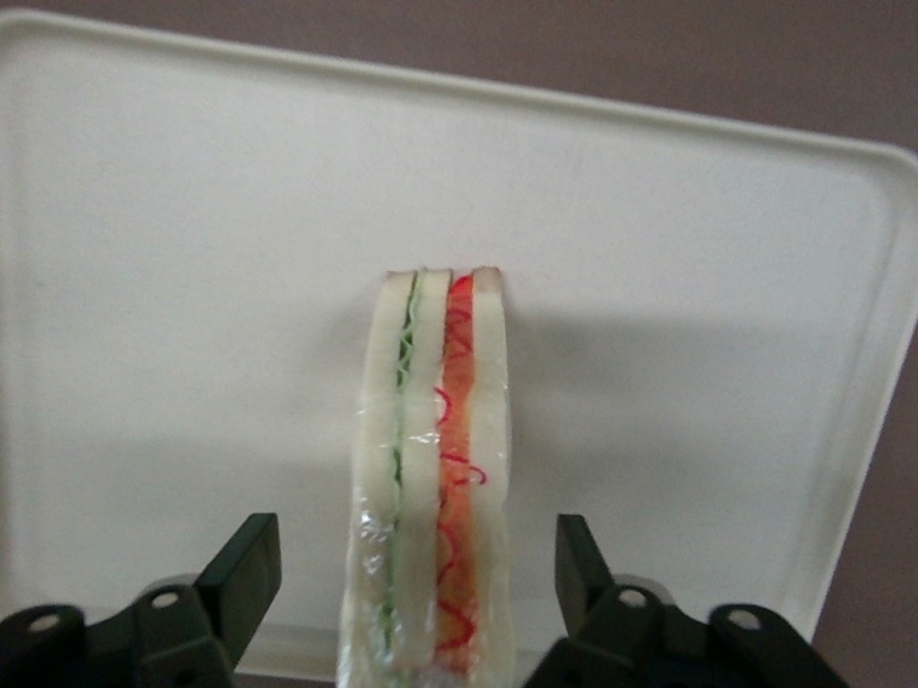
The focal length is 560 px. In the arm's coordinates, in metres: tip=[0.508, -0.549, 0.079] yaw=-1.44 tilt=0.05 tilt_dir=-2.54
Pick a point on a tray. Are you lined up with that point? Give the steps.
Tray: at (211, 201)
Where the gripper would land: (421, 529)
Gap right in the picture: about -0.083 m
Gap up in the picture: about 0.100 m
Picture right, in the arm's axes = (cos(yaw), sin(yaw)) = (cos(-1.44), sin(-1.44)) = (0.130, -0.991)
Picture up, in the arm's axes = (-sin(yaw), cos(yaw)) = (0.991, 0.130)
Move = gap right * picture right + gap up * picture up = -0.083 * (0.130, -0.991) + 0.100 * (0.991, 0.130) = (0.088, 0.095) m
New position = tip + move = (0.508, -0.549) + (0.088, 0.095) = (0.596, -0.454) m
Length of the move = sqrt(0.088^2 + 0.095^2) = 0.129 m
Lined up (within 0.02 m)? 0.129 >= 0.02, so no
